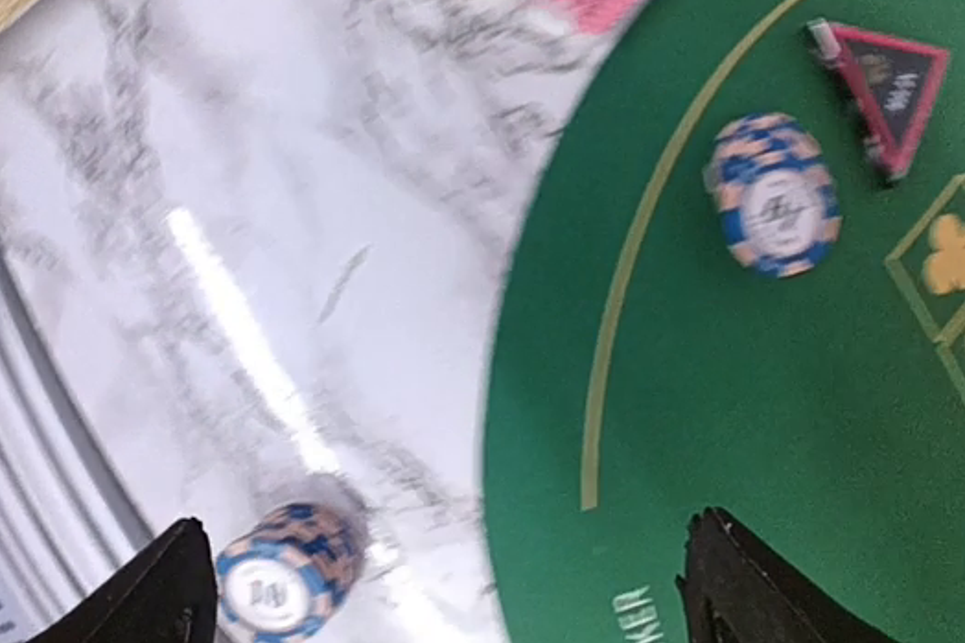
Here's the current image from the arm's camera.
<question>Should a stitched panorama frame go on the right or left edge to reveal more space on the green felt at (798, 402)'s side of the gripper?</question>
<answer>Right.</answer>
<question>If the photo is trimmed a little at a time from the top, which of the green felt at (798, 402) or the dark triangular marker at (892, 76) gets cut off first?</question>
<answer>The dark triangular marker.</answer>
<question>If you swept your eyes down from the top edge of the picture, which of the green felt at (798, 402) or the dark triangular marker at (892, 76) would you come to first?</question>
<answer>The dark triangular marker.</answer>
